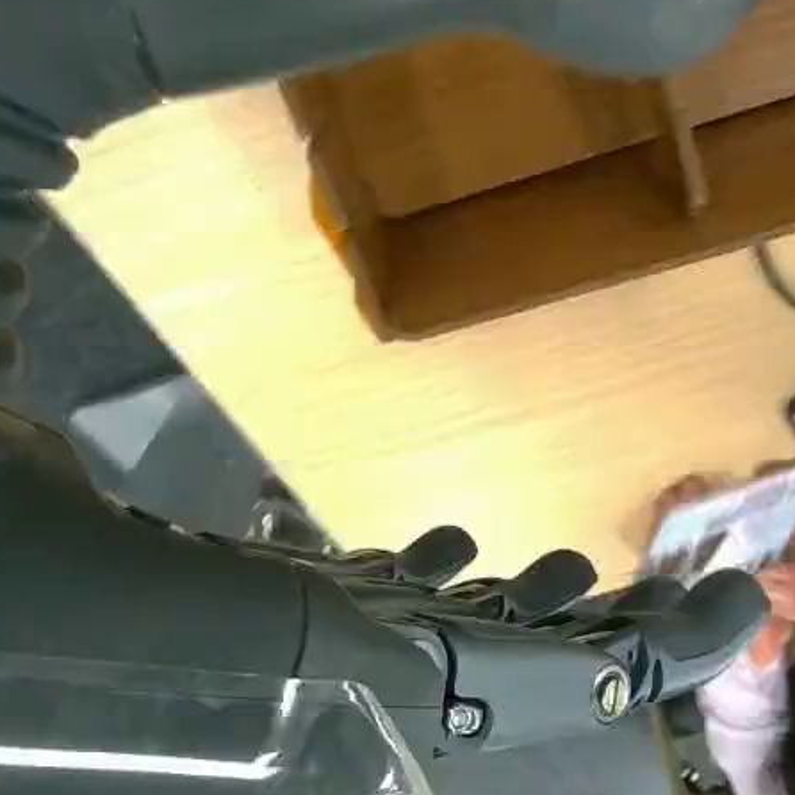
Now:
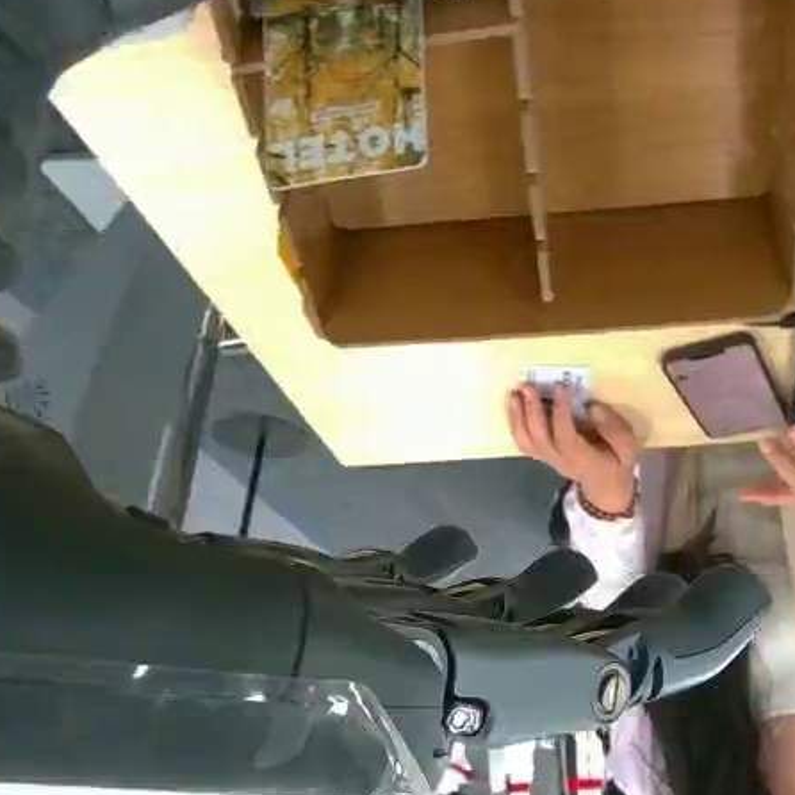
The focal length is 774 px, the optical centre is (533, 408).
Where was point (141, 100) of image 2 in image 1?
[136, 156]
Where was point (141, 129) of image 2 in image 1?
[140, 196]
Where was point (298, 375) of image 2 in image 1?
[355, 515]
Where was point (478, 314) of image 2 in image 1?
[600, 255]
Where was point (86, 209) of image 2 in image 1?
[121, 448]
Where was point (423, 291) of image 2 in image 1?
[515, 250]
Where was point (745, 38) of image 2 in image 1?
out of view
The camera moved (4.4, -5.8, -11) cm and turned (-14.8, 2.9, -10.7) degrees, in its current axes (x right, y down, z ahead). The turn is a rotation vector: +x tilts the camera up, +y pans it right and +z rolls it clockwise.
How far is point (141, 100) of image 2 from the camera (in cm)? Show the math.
Match in image 1: (136, 156)
Lens distortion: small
Corrected for the turn = (136, 156) rotated by (14.8, -2.9, 10.7) degrees = (106, -194)
Parallax in y = -194 − 100 = -294 px
Pixels from centre = -194 − 408 = -602 px
Depth = (focal length × move down − pixels from centre × move ahead) / parallax = (774 × (-5.8) − (-602) × (-11)) / (-294) = (-4489.2 − 6622) / (-294) = -11111.2 / (-294) = 37.8 cm
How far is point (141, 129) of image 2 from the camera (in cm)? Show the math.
Match in image 1: (140, 196)
Lens distortion: small
Corrected for the turn = (140, 196) rotated by (14.8, -2.9, 10.7) degrees = (108, -140)
Parallax in y = -140 − 129 = -269 px
Pixels from centre = -140 − 408 = -548 px
Depth = (focal length × move down − pixels from centre × move ahead) / parallax = (774 × (-5.8) − (-548) × (-11)) / (-269) = (-4489.2 − 6028) / (-269) = -10517.2 / (-269) = 39.1 cm
